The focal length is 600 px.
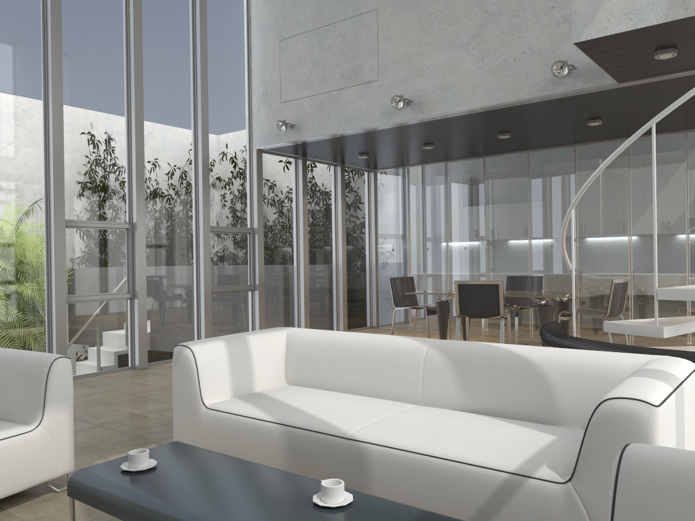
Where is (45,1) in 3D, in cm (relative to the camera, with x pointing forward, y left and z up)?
(594, 298, 256)

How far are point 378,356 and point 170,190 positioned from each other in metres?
4.49

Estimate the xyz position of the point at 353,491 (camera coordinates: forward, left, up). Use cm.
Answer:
(204, -2, -78)

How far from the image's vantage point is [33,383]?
120 inches

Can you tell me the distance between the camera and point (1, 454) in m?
2.80

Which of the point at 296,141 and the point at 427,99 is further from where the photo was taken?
the point at 296,141

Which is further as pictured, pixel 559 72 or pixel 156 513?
pixel 559 72

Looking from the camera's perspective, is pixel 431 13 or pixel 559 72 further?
pixel 431 13

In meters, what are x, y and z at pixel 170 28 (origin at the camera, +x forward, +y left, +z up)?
(7.14, 2.11, 2.75)

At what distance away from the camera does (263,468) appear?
228 centimetres

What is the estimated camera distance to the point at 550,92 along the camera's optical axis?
566 centimetres

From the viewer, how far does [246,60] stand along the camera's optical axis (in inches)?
319

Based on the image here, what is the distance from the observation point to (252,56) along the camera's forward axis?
8.10m

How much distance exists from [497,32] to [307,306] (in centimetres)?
461

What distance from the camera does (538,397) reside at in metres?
2.89

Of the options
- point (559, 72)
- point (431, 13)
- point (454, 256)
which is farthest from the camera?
point (454, 256)

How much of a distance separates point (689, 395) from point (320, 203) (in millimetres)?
7221

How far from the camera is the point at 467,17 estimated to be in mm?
6171

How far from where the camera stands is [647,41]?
14.0 ft

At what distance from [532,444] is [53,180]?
17.1ft

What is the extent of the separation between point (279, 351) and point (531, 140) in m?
5.33

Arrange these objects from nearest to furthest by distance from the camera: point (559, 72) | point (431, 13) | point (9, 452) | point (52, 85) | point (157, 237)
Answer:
1. point (9, 452)
2. point (559, 72)
3. point (52, 85)
4. point (431, 13)
5. point (157, 237)

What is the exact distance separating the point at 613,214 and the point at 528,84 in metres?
2.98
